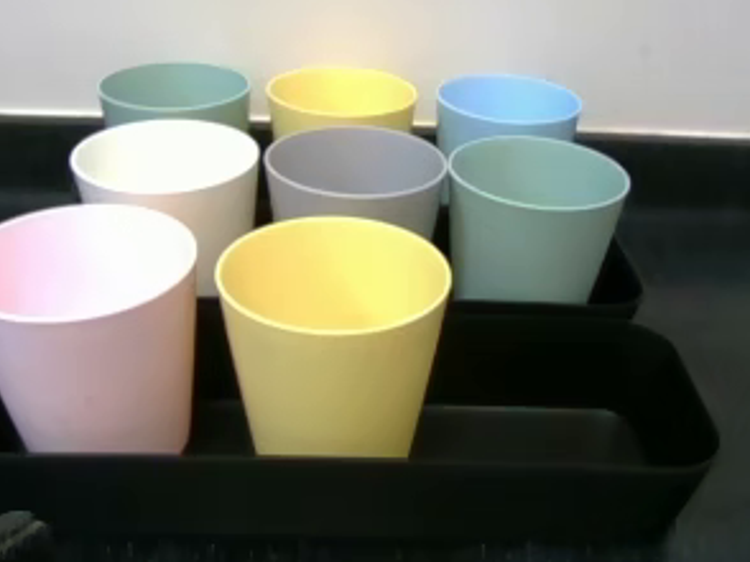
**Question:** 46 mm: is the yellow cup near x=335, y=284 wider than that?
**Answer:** Yes.

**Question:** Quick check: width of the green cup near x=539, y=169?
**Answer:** It measures about 66 mm.

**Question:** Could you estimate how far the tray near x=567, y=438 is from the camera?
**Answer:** I'd say 338 mm.

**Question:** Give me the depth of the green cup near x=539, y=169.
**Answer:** The green cup near x=539, y=169 sits about 377 mm away.

